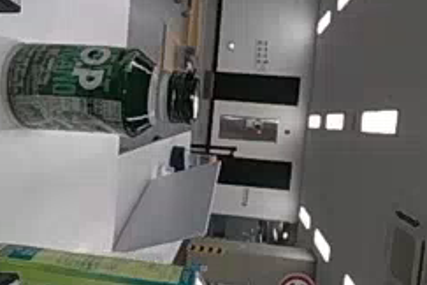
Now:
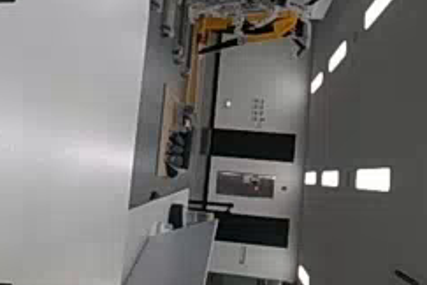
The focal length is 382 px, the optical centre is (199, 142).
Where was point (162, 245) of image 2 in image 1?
[163, 188]
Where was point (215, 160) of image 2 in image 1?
[217, 104]
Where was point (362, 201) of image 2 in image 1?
[367, 144]
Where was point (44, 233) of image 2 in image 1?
[4, 175]
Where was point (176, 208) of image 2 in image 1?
[178, 150]
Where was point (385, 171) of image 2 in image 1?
[392, 114]
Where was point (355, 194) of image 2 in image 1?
[360, 137]
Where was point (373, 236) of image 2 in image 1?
[375, 178]
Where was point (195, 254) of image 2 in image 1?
[197, 197]
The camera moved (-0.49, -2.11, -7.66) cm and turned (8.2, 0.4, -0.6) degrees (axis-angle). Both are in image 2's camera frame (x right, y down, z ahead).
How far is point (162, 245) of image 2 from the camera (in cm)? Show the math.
Match in image 1: (163, 188)
Lens distortion: small
With the camera's turn undone = (163, 188) rotated by (-8.2, -0.4, 0.6) degrees = (158, 244)
Disparity in x = 158 - 162 = -4 px, too small to triangulate
Depth by eye ~ 117.5 cm
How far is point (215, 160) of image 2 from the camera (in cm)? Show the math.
Match in image 1: (217, 104)
Lens distortion: small
With the camera's turn undone = (217, 104) rotated by (-8.2, -0.4, 0.6) degrees = (214, 159)
Disparity in x = 214 - 215 = -1 px, too small to triangulate
Depth by eye ~ 937.0 cm
